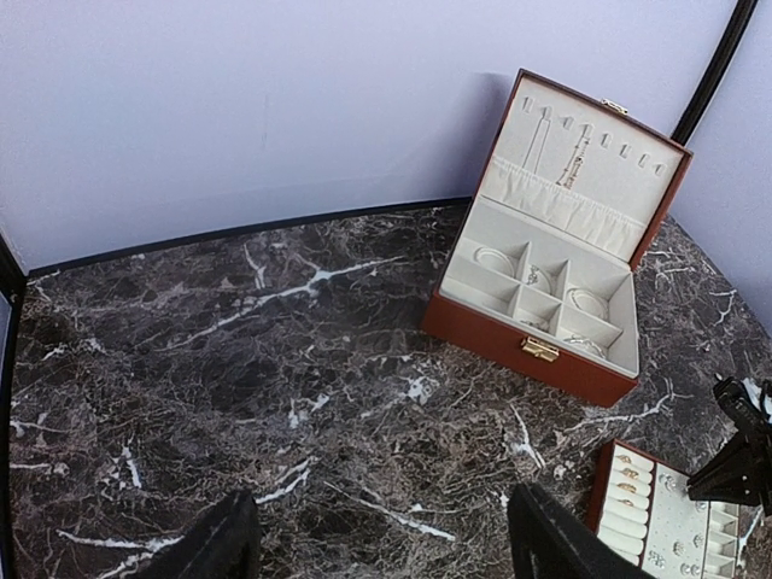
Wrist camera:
Is the strip of image to the left of the box at [534, 294] wider than the strip to its right?
Answer:
yes
Which side of centre would the cream-lined tray at [671, 536] appear on in a copy of this photo wrongly mirrored left-to-right once, right or left?
Answer:
left
Would a small pan to the left move the cream-lined tray at [671, 536] closer to the edge of the picture?
Answer:
yes
